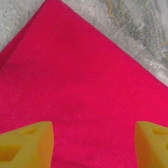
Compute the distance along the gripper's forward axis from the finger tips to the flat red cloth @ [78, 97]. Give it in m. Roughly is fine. Around 0.07 metres to go.
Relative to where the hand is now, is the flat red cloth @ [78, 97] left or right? Easy: left.
